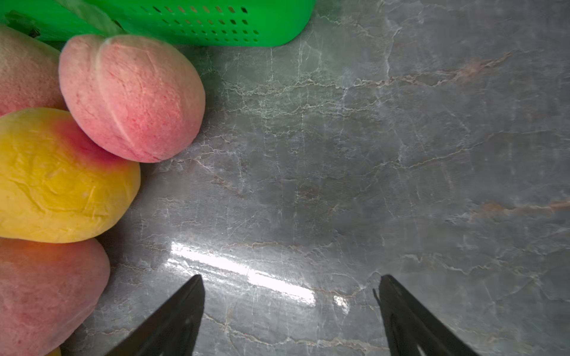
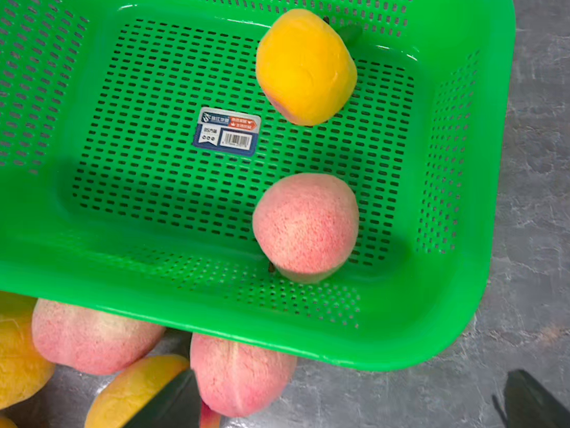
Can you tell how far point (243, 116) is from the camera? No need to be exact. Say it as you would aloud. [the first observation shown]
Seventeen centimetres.
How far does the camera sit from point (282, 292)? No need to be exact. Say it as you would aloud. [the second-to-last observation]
Sixteen centimetres.
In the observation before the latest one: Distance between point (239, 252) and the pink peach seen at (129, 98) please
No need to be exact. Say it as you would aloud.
Twelve centimetres.
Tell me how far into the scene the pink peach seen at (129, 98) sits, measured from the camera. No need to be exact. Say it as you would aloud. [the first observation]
Eleven centimetres.
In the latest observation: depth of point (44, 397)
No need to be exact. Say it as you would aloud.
Thirty-three centimetres.
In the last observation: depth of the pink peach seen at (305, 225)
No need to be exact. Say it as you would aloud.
Twenty-three centimetres.
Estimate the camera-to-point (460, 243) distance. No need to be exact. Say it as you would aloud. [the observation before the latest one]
Fifteen centimetres.
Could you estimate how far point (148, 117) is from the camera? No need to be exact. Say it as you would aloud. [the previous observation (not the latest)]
Eleven centimetres.
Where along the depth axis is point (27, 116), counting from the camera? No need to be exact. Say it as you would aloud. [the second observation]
Thirty-two centimetres.
